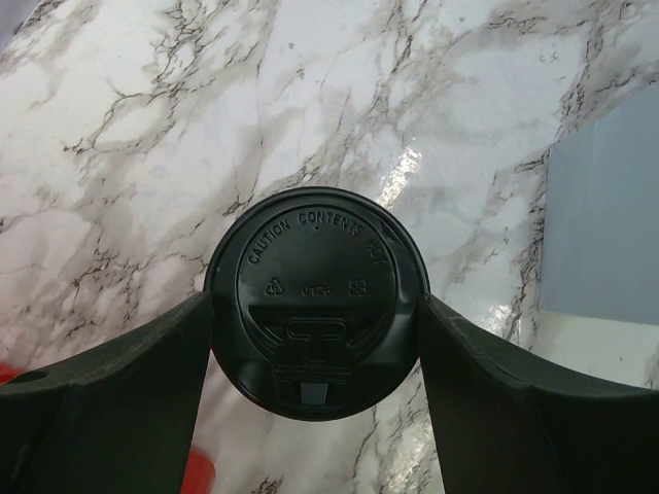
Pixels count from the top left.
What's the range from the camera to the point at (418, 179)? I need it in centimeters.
27.2 cm.
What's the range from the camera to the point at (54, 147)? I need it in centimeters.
27.6 cm.
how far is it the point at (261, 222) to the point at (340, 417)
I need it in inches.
3.0 in.
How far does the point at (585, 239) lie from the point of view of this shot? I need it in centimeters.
22.0 cm.
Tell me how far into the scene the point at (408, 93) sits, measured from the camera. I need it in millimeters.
277 mm.
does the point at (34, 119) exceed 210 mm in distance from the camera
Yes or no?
Yes.
